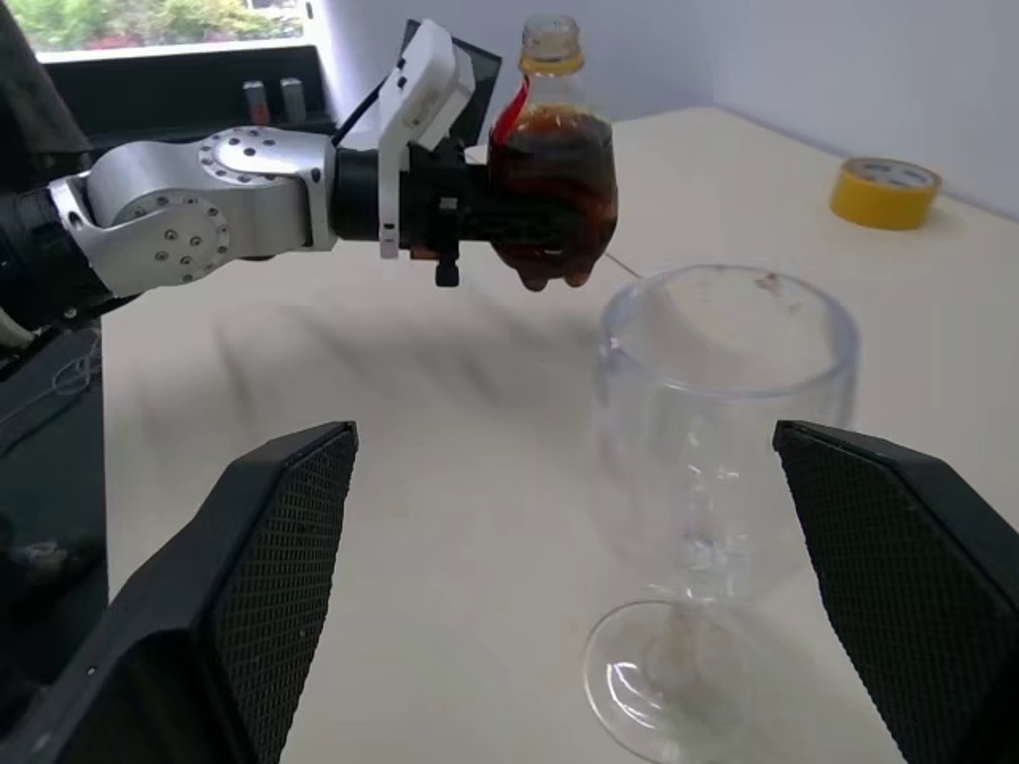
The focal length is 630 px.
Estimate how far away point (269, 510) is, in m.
0.070
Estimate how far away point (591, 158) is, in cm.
31.7
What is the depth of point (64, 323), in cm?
31.3
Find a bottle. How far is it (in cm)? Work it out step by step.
Pixel: (558, 171)
Opposite edges: (490, 156), (612, 148)
Apparent size = sqrt((612 - 490)**2 + (156 - 148)**2) = 122 px
Actual size ~ 6.3 cm
Distance from the camera = focal length * actual size / apparent size = 630 * 6.3 / 122 = 32.5 cm
